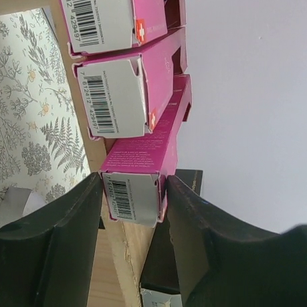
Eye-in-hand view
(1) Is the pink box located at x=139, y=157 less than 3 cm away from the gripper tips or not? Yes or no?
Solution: yes
